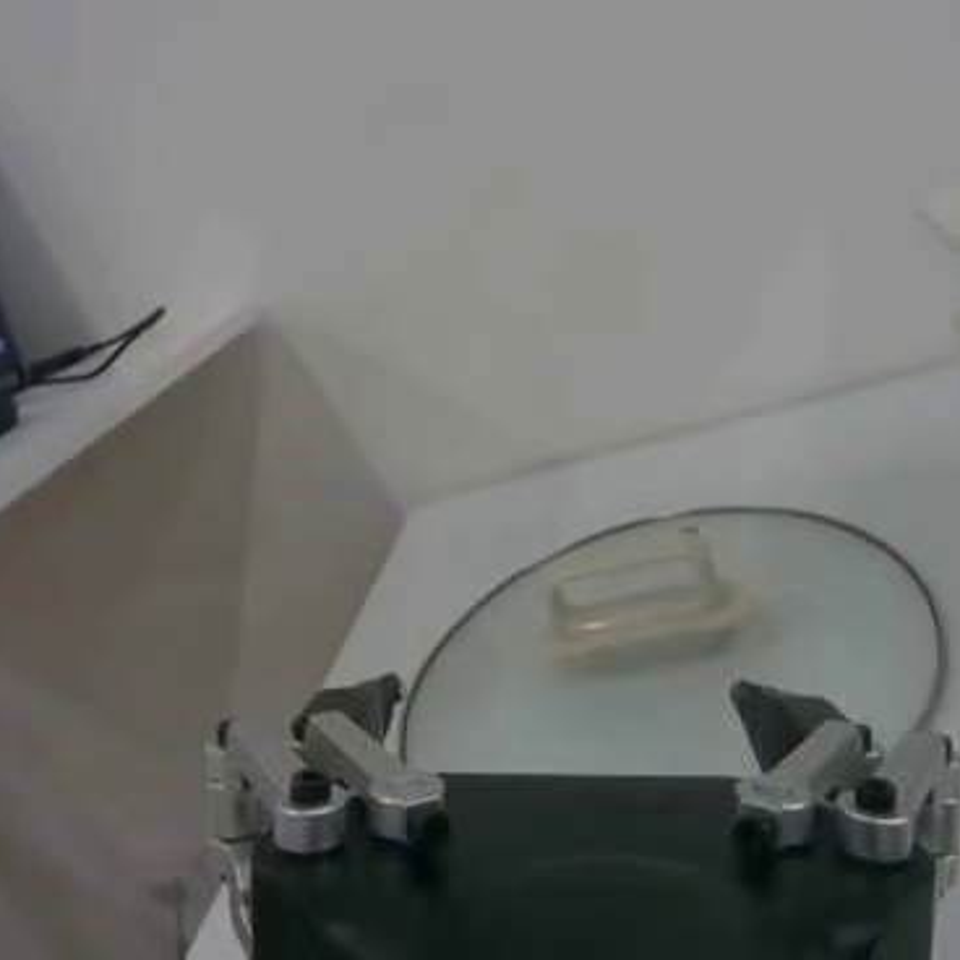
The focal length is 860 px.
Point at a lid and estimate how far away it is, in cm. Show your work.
Pixel: (575, 682)
Endpoints: (442, 641), (943, 641)
Apparent span = 943 − 442 = 501 px
Physical span ≈ 28.1 cm
Depth = focal length × physical span ÷ apparent span = 860 × 28.1 ÷ 501 = 48.2 cm
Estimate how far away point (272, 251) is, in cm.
66.8
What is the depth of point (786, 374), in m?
0.65
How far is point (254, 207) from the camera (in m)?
0.65
